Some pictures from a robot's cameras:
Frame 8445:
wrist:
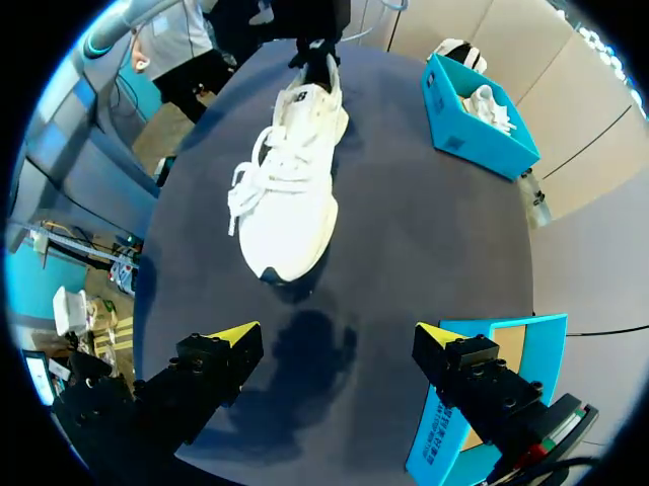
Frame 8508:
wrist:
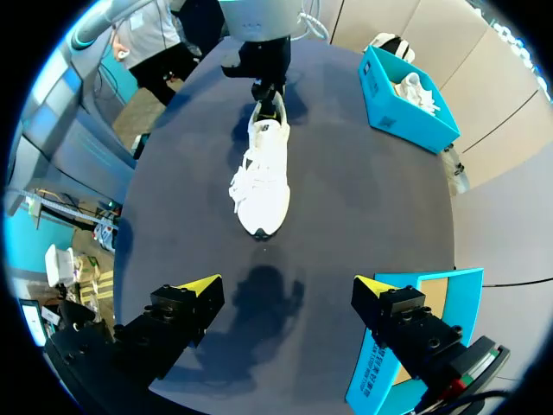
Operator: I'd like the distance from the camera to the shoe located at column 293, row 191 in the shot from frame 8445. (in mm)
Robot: 187 mm
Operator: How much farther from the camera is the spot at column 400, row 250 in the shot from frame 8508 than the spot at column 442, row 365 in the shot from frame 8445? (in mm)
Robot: 295 mm
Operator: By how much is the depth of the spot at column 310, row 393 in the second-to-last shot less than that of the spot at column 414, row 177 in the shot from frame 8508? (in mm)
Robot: 127 mm
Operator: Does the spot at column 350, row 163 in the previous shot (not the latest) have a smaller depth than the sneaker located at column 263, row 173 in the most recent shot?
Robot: no
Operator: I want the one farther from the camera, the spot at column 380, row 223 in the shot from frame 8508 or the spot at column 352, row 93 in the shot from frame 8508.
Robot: the spot at column 352, row 93 in the shot from frame 8508
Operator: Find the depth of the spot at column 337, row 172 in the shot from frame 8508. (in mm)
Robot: 407 mm
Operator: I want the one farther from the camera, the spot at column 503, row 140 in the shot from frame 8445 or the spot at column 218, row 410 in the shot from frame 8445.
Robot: the spot at column 503, row 140 in the shot from frame 8445
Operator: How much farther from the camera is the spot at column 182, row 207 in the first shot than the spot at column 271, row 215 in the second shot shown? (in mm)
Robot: 56 mm
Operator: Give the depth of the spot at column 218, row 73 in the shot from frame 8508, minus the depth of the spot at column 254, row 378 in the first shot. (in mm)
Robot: 166 mm
